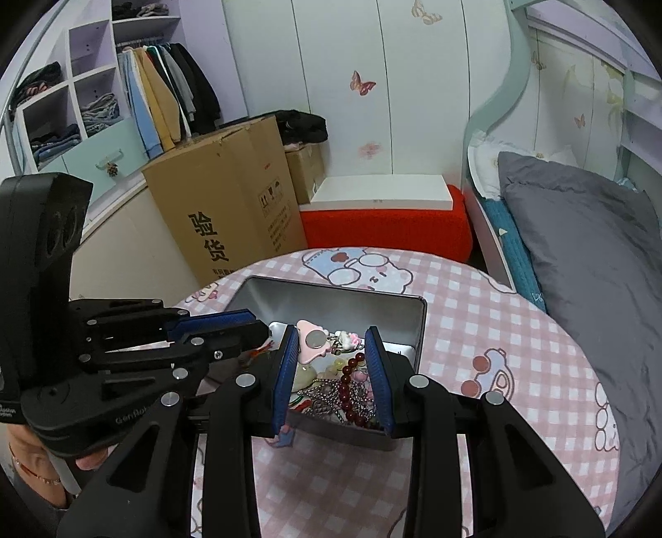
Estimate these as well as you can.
### How far is the pink clip located at <314, 342> away from the surface at <528, 225> in cm?
84.2 cm

### Give me the depth of the surface at <214, 138>. (in cm)
64.4 cm

### Which is the far one, the surface at <528, 225> or the pink clip located at <314, 342>?
the surface at <528, 225>

### Guess how far the surface at <279, 91> is from the lens. (in cm)
105.1 cm

### Need depth of the surface at <115, 280> from the camera. (in cm)
67.3 cm

### Can you measure the surface at <115, 280> to the surface at <214, 138> in cm?
60.1 cm

### what is the distance from camera to the surface at <302, 438> minus the distance to the surface at <328, 487>
(in cm)
3.2 cm

